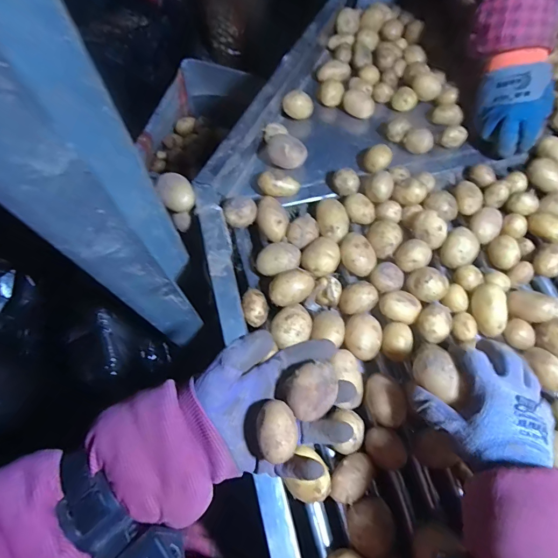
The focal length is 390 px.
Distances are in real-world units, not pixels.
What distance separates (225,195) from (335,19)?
0.40 meters

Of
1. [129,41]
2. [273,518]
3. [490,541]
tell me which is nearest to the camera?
[490,541]

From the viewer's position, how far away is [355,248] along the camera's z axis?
0.47 metres

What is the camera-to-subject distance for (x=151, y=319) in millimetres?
391

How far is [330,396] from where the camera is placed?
31.2cm

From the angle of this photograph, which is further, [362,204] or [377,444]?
[362,204]

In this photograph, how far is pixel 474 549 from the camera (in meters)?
0.27

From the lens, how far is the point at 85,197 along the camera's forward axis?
0.642 feet

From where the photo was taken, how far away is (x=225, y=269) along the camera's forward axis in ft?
1.48

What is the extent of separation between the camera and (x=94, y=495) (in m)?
0.27

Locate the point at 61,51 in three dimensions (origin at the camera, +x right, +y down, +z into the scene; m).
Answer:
(-0.118, -0.124, 0.209)

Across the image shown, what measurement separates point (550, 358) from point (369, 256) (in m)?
0.22

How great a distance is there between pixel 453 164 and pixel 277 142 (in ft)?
0.87

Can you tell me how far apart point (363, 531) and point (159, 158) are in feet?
2.67

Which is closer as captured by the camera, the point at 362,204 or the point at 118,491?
the point at 118,491

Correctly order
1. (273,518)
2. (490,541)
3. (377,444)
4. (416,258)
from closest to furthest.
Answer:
(490,541)
(273,518)
(377,444)
(416,258)

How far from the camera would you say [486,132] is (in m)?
0.55

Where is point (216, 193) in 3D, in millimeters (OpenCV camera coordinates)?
(-82, -112, 505)

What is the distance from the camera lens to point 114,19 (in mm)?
1428

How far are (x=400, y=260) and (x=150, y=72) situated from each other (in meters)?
1.28

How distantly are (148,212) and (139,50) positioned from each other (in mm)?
1200

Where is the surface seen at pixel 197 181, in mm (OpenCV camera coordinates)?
(-104, -125, 493)

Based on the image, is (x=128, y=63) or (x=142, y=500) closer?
(x=142, y=500)
